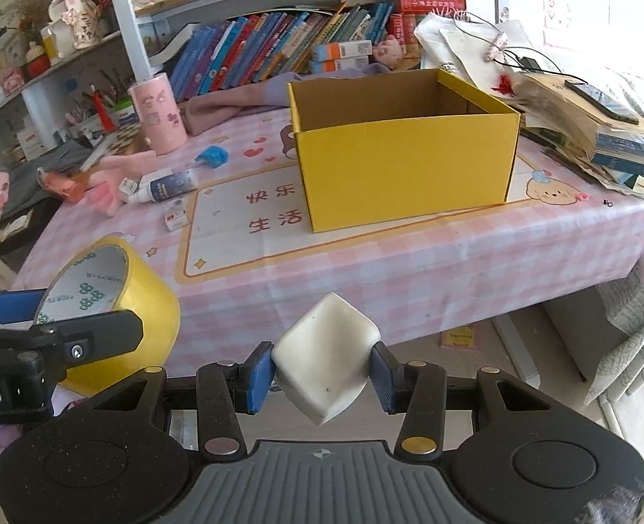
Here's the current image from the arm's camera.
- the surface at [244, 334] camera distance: 36.2 cm.
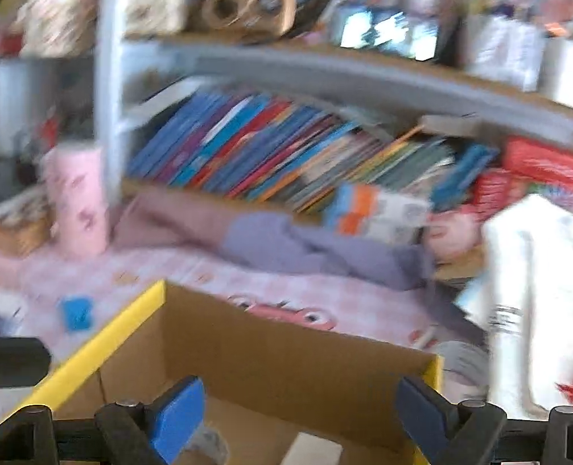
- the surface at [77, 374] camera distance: 24.6 cm.
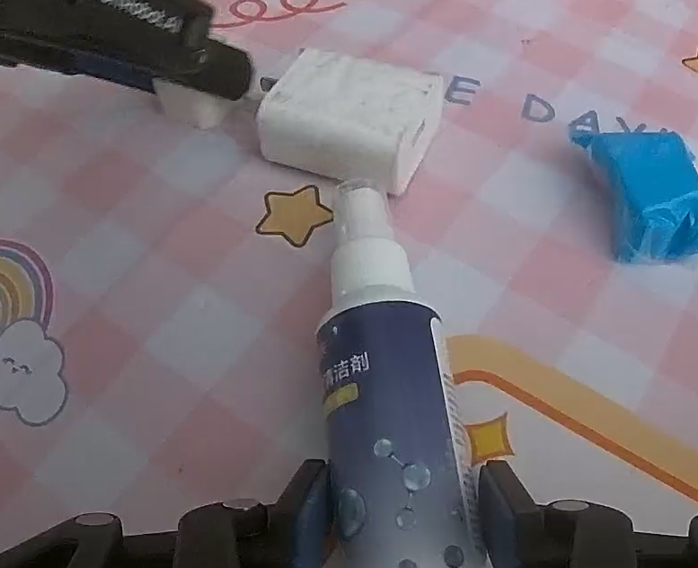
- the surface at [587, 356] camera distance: 18.2 cm.
